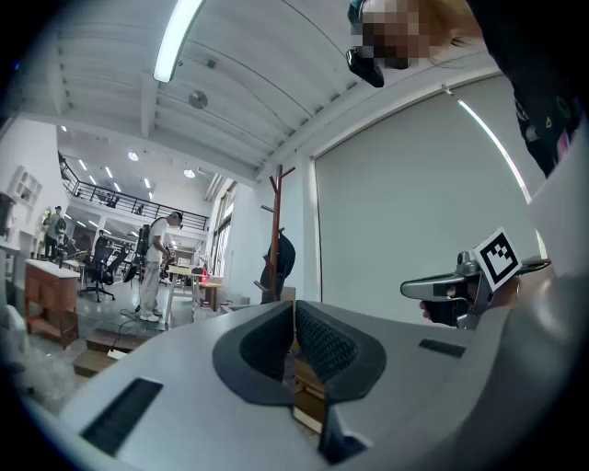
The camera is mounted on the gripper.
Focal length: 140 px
Please compare the spot at <421, 235> and the spot at <173, 315> and say which is nearer to the camera. spot at <421, 235>
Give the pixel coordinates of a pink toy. Not in view.
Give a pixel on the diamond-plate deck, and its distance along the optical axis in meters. No diamond-plate deck visible.
Estimate the distance between the camera and the coat stand at <278, 212>. (in meters) 0.71
